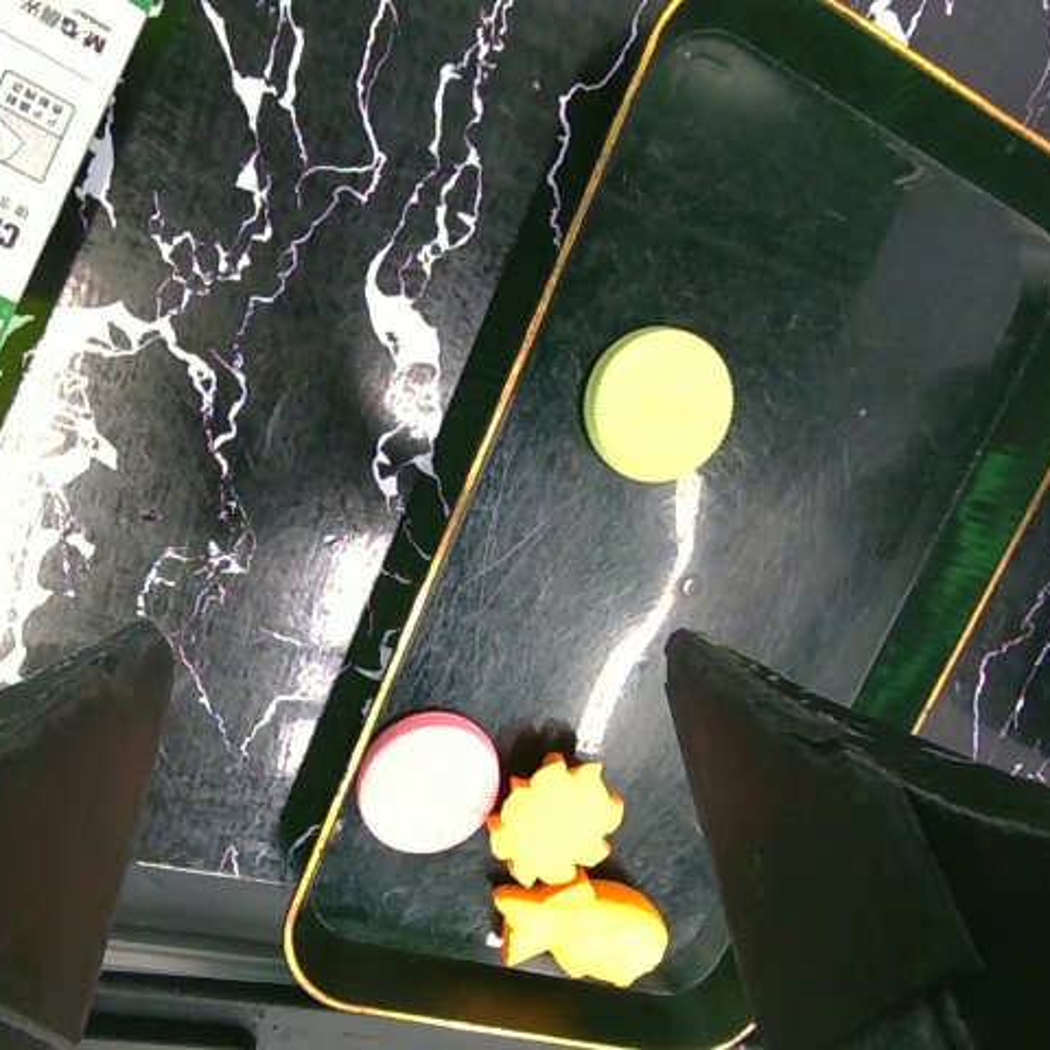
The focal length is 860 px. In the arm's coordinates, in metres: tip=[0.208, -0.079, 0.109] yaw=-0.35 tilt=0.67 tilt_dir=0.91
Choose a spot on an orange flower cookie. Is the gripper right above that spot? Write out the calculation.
Orange flower cookie: pixel (554, 821)
Going straight down, the gripper lands at: (345, 520)
Error right in the image ≈ 0.061 m
Error up in the image ≈ -0.095 m
Image right, in the arm's axes = (cos(yaw), sin(yaw)) = (cos(-0.35), sin(-0.35)) = (0.939, -0.343)
Image up, in the arm's axes = (-sin(yaw), cos(yaw)) = (0.343, 0.939)
Move = error right × image right + error up × image up = 0.061 × (0.939, -0.343) + (-0.095) × (0.343, 0.939) = (0.025, -0.110) m
Goal = tip + move = (0.208, -0.079) + (0.025, -0.110) = (0.233, -0.189) m
Length of the move = √(0.025² + (-0.110)²) = 0.113 m
Lined up (within 0.02 m)? 0.113 ≥ 0.02, so no
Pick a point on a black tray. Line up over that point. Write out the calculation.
Black tray: pixel (900, 272)
Going straight down, the gripper lands at: (345, 520)
Error right in the image ≈ 0.174 m
Error up in the image ≈ 0.073 m
Image right, in the arm's axes = (cos(yaw), sin(yaw)) = (cos(-0.35), sin(-0.35)) = (0.939, -0.343)
Image up, in the arm's axes = (-sin(yaw), cos(yaw)) = (0.343, 0.939)
Move = error right × image right + error up × image up = 0.174 × (0.939, -0.343) + 0.073 × (0.343, 0.939) = (0.188, 0.009) m
Goal = tip + move = (0.208, -0.079) + (0.188, 0.009) = (0.396, -0.070) m
Length of the move = √(0.188² + 0.009²) = 0.188 m
Lined up to begin with (within 0.02 m)? 0.188 ≥ 0.02, so no
